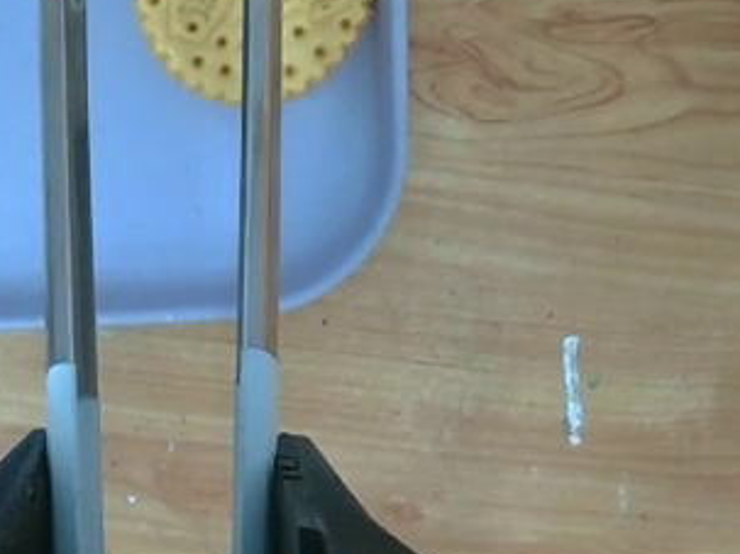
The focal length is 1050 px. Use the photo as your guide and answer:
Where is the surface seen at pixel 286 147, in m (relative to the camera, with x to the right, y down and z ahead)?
(-0.018, -0.027, 0.224)

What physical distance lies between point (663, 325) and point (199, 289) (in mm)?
104

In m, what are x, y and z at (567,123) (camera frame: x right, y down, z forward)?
(0.041, -0.033, 0.236)

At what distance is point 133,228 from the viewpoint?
22.5 cm

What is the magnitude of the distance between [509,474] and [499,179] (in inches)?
2.69

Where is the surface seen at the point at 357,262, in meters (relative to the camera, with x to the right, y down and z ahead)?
(-0.003, -0.003, 0.220)

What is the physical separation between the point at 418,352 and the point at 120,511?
78 millimetres

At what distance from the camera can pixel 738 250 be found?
0.246 metres

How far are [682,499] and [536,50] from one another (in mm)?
109

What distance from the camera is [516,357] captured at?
0.244 metres

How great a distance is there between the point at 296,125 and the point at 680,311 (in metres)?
0.096

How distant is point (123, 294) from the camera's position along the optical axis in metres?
0.226

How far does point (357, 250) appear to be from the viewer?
220 millimetres

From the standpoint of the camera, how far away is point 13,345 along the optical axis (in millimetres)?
229

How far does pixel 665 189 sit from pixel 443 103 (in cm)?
5.2

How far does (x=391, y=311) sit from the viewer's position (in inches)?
9.39

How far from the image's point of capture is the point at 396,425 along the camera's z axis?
243mm

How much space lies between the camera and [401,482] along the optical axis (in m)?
0.246
